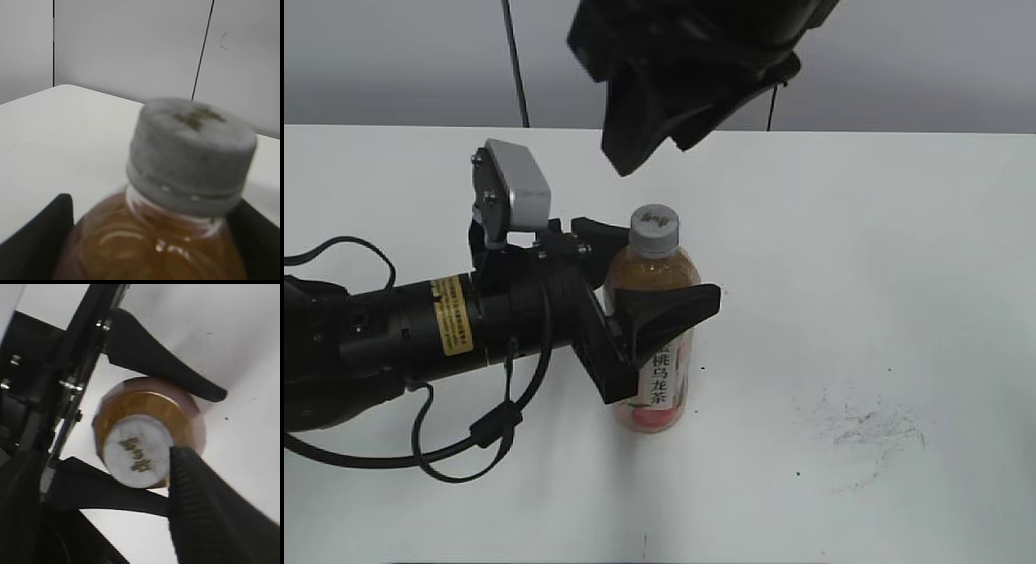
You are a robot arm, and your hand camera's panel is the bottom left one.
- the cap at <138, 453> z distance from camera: 17.2 cm.
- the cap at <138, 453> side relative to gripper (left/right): Right.
